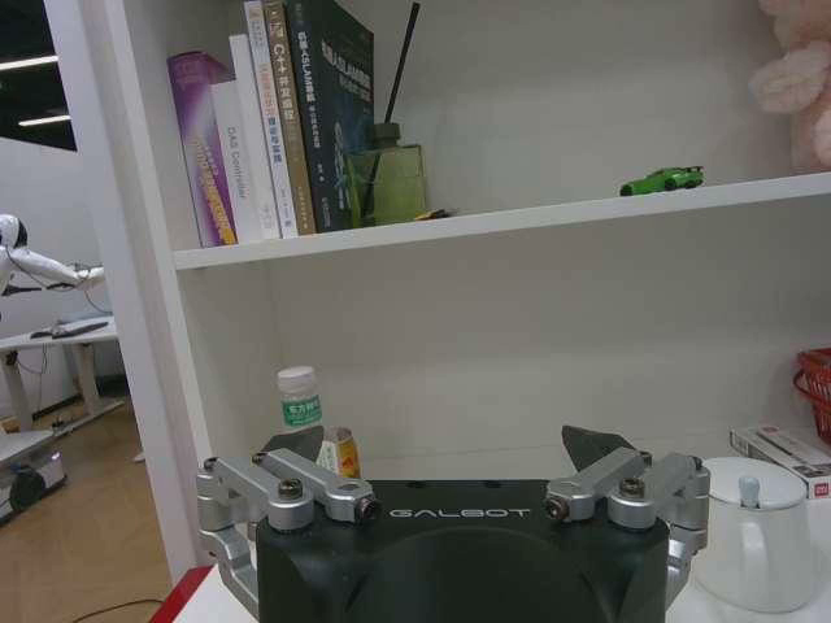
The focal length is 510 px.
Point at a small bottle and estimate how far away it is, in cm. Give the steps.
Location: (295, 382)
Edges: (281, 401), (318, 396)
Apparent size = √((318 - 281)² + (401 - 396)²) = 37 px
Physical size ≈ 4.0 cm
Distance = focal length · physical size / apparent size = 510 · 4.0 / 37 = 55.1 cm
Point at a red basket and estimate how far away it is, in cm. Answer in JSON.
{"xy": [812, 379], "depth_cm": 64.5}
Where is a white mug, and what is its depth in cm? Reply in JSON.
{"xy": [757, 563], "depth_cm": 40.1}
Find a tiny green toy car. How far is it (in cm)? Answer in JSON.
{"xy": [673, 178], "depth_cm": 50.0}
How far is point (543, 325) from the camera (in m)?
0.729
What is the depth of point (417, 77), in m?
0.686
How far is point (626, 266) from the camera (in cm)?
70.4
